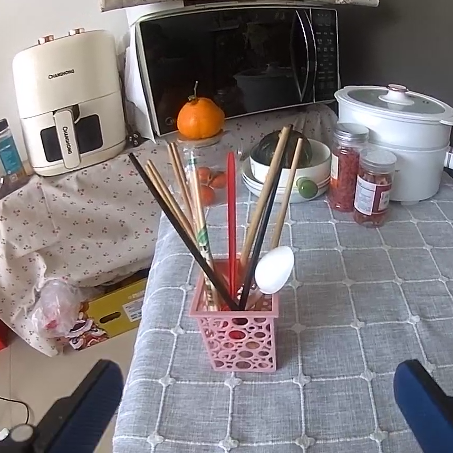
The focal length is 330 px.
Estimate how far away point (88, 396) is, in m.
0.081
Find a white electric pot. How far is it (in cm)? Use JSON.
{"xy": [410, 124], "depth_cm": 42.6}
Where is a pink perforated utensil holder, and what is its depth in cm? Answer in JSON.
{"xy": [240, 340], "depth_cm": 29.3}
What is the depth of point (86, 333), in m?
0.700
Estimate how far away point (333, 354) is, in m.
0.336
